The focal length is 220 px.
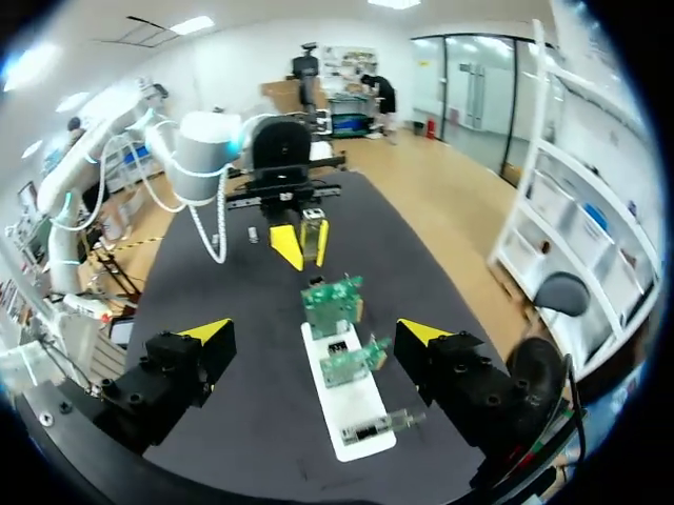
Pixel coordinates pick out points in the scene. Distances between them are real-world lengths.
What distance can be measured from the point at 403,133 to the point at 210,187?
454.2 centimetres

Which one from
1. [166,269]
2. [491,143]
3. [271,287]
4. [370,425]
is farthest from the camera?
[491,143]

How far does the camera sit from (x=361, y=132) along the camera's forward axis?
3.549 metres

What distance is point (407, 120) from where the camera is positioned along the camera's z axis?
4.046 meters

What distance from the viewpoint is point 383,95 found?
10.427 ft

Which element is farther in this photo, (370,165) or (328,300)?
(370,165)

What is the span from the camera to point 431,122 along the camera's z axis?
3489mm

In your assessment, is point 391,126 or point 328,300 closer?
point 328,300

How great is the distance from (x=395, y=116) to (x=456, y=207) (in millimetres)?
3134

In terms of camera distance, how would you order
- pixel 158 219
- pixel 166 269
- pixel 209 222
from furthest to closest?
pixel 158 219, pixel 209 222, pixel 166 269

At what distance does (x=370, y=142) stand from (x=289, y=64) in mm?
1956

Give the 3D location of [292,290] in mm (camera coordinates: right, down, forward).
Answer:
(-58, 84, 404)

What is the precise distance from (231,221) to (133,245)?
7.278 ft

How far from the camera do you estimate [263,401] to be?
0.252 meters

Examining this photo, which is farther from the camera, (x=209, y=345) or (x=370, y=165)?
(x=370, y=165)

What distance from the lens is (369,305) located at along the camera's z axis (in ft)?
1.208

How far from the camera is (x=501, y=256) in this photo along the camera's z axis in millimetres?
1186

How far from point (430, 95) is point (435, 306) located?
4.755 m

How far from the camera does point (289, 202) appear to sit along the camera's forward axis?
0.251 m

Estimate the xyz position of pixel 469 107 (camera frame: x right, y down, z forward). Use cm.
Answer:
(241.2, -228.8, 255.2)

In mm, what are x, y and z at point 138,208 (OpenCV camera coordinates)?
(-2704, -541, 2387)

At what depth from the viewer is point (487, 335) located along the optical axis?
11.23 inches

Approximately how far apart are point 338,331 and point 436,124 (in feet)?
15.588
